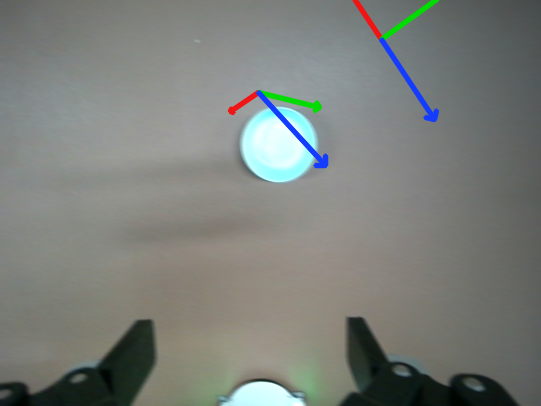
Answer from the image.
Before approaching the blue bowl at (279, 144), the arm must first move 2.6 cm to the right and 11.6 cm up.
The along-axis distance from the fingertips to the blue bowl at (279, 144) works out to 42.0 cm.
